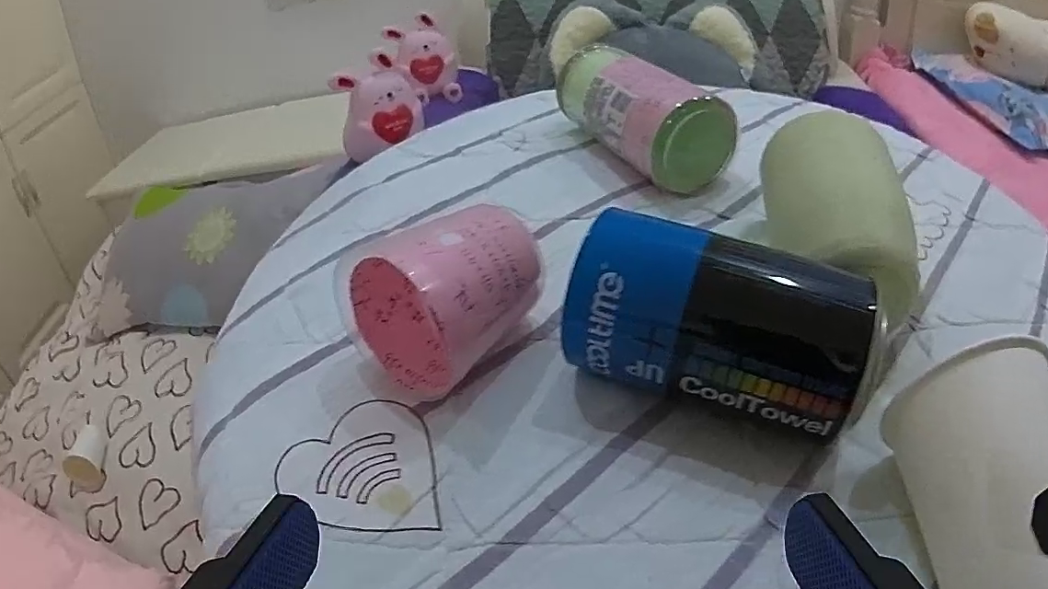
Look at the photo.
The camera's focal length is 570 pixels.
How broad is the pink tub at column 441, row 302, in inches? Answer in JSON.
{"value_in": 2.2}
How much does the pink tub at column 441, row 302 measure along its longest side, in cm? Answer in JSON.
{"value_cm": 8.1}
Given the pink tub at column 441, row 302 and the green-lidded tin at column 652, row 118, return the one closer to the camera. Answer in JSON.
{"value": "pink tub"}
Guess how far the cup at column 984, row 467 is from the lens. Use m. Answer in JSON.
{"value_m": 0.127}
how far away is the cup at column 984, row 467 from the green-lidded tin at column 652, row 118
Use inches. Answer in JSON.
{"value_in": 9.7}
